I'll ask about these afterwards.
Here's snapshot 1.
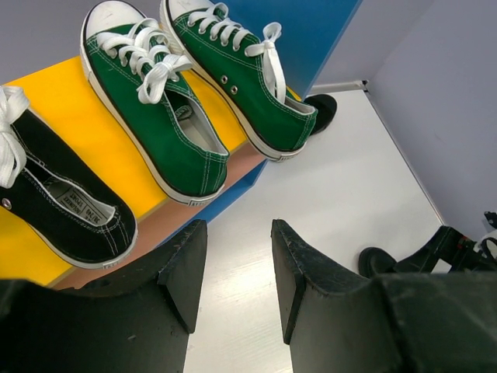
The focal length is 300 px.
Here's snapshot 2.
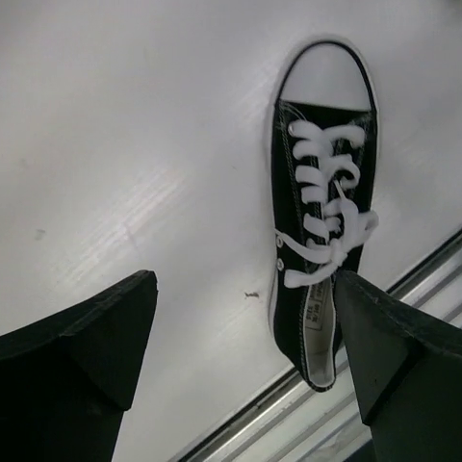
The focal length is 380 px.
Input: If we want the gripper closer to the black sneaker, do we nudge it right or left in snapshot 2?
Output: right
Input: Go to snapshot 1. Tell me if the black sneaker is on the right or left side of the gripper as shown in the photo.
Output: left
